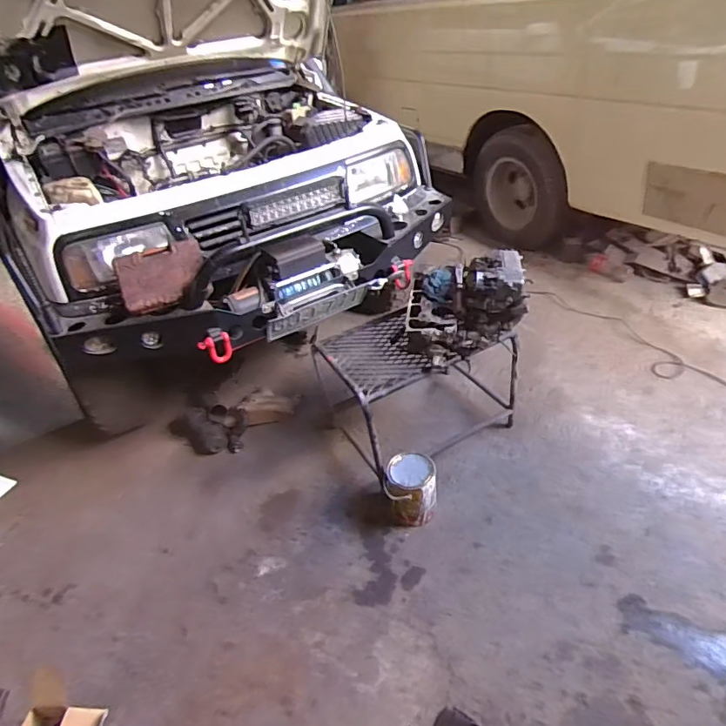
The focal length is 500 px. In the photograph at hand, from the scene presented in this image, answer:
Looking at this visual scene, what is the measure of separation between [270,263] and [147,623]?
1254 millimetres

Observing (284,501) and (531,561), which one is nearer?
(531,561)

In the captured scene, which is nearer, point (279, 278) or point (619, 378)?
point (279, 278)

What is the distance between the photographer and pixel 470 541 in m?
1.671

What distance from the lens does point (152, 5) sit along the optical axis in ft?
6.612

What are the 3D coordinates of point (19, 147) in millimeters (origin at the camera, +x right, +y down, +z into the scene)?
(-1454, -912, 2121)

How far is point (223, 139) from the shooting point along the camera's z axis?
2.545 meters

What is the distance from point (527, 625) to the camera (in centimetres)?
142.5

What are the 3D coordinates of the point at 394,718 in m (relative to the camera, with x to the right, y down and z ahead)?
(0.085, 0.947, 1.334)

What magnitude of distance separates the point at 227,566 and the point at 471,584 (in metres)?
0.847

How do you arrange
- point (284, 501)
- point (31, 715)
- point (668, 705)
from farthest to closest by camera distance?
point (284, 501), point (668, 705), point (31, 715)

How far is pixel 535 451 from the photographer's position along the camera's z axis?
6.560 feet

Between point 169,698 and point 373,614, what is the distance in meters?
0.627

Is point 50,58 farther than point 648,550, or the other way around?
point 50,58

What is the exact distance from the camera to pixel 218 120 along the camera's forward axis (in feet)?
7.885

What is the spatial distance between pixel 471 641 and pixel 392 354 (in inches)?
36.37

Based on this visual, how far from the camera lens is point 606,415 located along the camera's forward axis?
209.0 centimetres

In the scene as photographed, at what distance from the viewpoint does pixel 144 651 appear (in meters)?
1.570

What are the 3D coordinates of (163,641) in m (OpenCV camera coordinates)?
(-0.634, 0.883, 1.591)

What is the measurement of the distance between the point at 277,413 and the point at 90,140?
1378 mm

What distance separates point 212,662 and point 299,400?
1.088m

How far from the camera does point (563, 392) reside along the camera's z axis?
7.338 ft

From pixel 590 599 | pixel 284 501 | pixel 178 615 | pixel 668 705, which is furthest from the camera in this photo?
pixel 284 501
